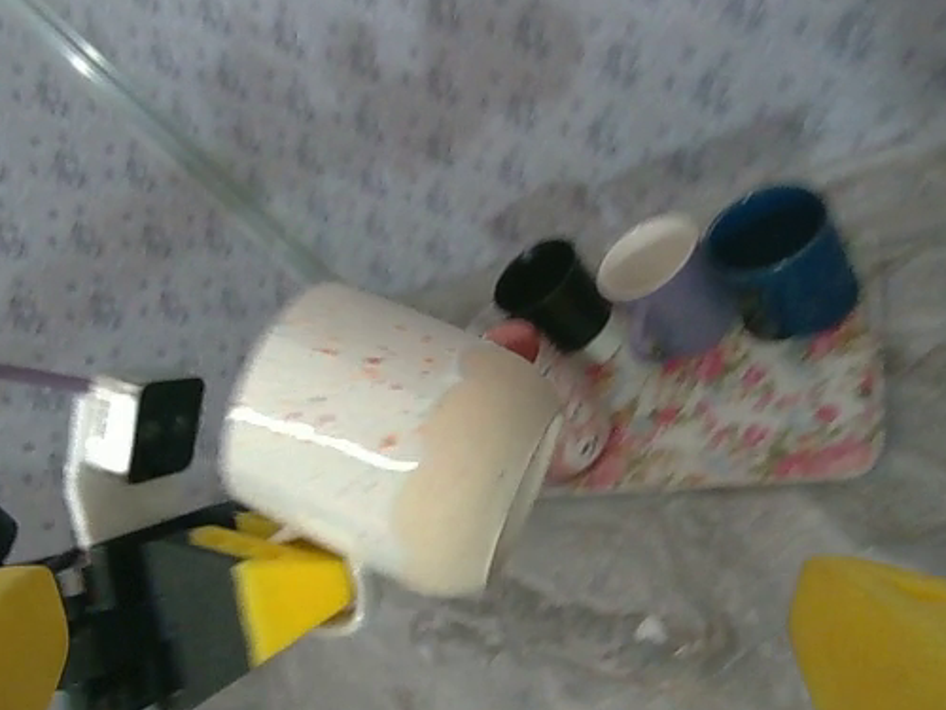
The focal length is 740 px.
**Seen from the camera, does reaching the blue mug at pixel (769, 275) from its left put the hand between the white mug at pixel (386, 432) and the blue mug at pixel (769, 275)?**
yes

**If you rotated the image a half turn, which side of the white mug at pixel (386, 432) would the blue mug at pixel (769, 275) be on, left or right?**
left

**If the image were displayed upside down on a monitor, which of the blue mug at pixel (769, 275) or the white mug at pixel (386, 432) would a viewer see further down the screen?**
the blue mug

